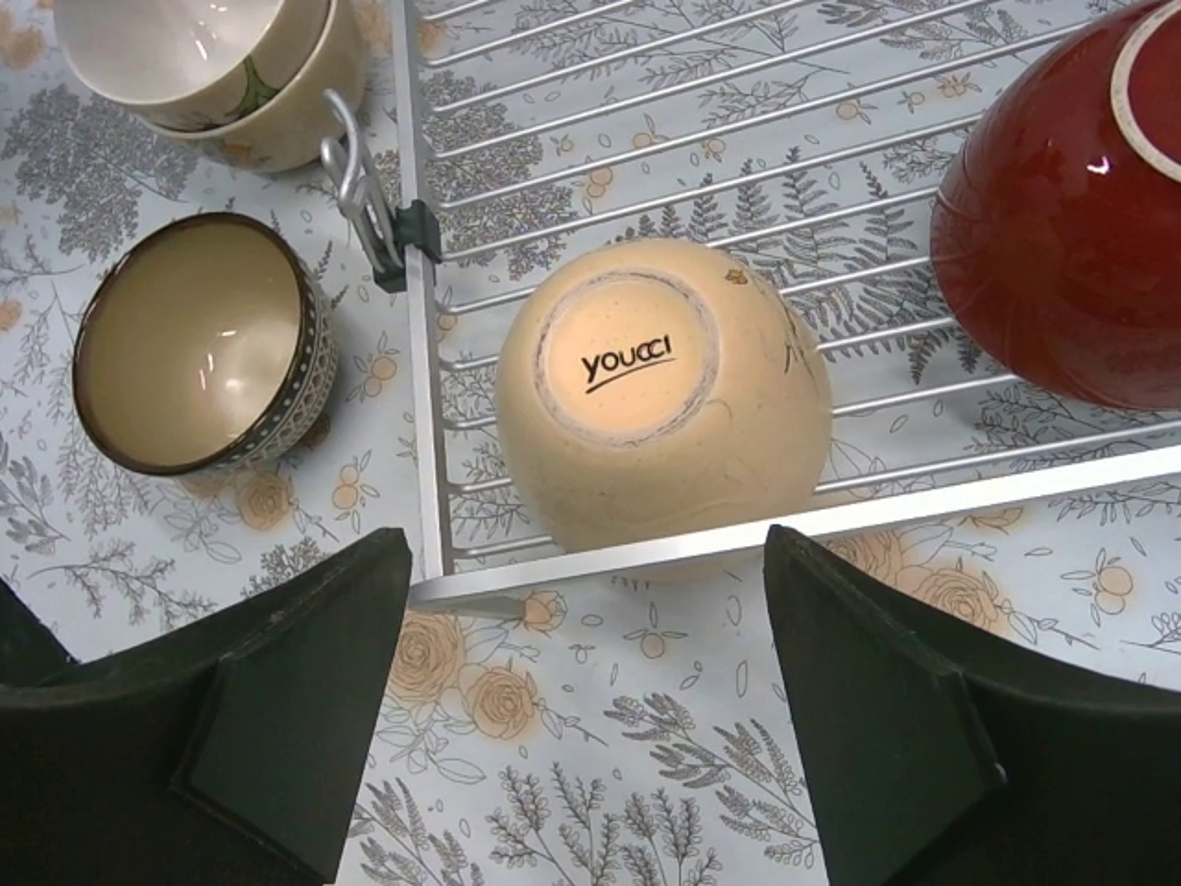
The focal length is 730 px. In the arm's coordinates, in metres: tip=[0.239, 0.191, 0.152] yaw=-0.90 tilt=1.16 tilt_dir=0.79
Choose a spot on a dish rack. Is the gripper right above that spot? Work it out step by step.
Dish rack: at (953, 41)
Spot straight below the gripper: (626, 566)
Gap right in the picture ≈ 0.122 m
Gap up in the picture ≈ 0.225 m
Picture right, in the arm's axes = (cos(yaw), sin(yaw)) = (cos(-0.90), sin(-0.90)) = (0.622, -0.783)
Picture up, in the arm's axes = (-sin(yaw), cos(yaw)) = (0.783, 0.622)
Move = gap right * picture right + gap up * picture up = 0.122 * (0.622, -0.783) + 0.225 * (0.783, 0.622) = (0.252, 0.044) m
Target = tip + move = (0.239, 0.191) + (0.252, 0.044) = (0.491, 0.235) m
Distance to move = sqrt(0.252^2 + 0.044^2) = 0.256 m
Lined up (within 0.02 m)? 0.256 >= 0.02, so no
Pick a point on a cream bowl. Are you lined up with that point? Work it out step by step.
Cream bowl: at (667, 401)
Spot straight below the gripper: (626, 566)
Gap right in the picture ≈ 0.013 m
Gap up in the picture ≈ 0.039 m
Picture right, in the arm's axes = (cos(yaw), sin(yaw)) = (cos(-0.90), sin(-0.90)) = (0.622, -0.783)
Picture up, in the arm's axes = (-sin(yaw), cos(yaw)) = (0.783, 0.622)
Move = gap right * picture right + gap up * picture up = 0.013 * (0.622, -0.783) + 0.039 * (0.783, 0.622) = (0.039, 0.014) m
Target = tip + move = (0.239, 0.191) + (0.039, 0.014) = (0.278, 0.205) m
Distance to move = sqrt(0.039^2 + 0.014^2) = 0.041 m
Lined up (within 0.02 m)? 0.041 >= 0.02, so no
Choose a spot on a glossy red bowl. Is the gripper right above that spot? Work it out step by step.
Glossy red bowl: at (1056, 226)
Spot straight below the gripper: (626, 566)
Gap right in the picture ≈ 0.114 m
Gap up in the picture ≈ 0.086 m
Picture right, in the arm's axes = (cos(yaw), sin(yaw)) = (cos(-0.90), sin(-0.90)) = (0.622, -0.783)
Picture up, in the arm's axes = (-sin(yaw), cos(yaw)) = (0.783, 0.622)
Move = gap right * picture right + gap up * picture up = 0.114 * (0.622, -0.783) + 0.086 * (0.783, 0.622) = (0.138, -0.036) m
Target = tip + move = (0.239, 0.191) + (0.138, -0.036) = (0.377, 0.155) m
Distance to move = sqrt(0.138^2 + (-0.036)^2) = 0.143 m
Lined up (within 0.02 m)? 0.143 >= 0.02, so no
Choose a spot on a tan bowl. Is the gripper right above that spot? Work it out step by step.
Tan bowl: at (207, 346)
Spot straight below the gripper: (626, 566)
Gap right in the picture ≈ -0.212 m
Gap up in the picture ≈ 0.113 m
Picture right, in the arm's axes = (cos(yaw), sin(yaw)) = (cos(-0.90), sin(-0.90)) = (0.622, -0.783)
Picture up, in the arm's axes = (-sin(yaw), cos(yaw)) = (0.783, 0.622)
Move = gap right * picture right + gap up * picture up = -0.212 * (0.622, -0.783) + 0.113 * (0.783, 0.622) = (-0.043, 0.236) m
Target = tip + move = (0.239, 0.191) + (-0.043, 0.236) = (0.196, 0.427) m
Distance to move = sqrt((-0.043)^2 + 0.236^2) = 0.240 m
Lined up (within 0.02 m)? 0.240 >= 0.02, so no
